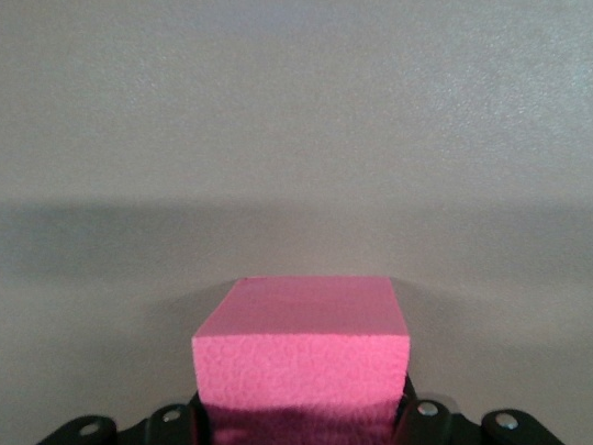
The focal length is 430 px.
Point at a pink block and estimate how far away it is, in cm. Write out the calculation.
Pixel: (301, 356)
Edge pixels: (197, 375), (404, 375)
Size in pixels = 404 - 197 = 207 px
Real size ≈ 5.7 cm
Depth = focal length × real size / size in pixels = 430 × 5.7 / 207 = 11.8 cm
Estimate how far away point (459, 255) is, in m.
0.170
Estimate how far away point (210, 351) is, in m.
0.113
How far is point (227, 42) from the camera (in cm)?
15.7
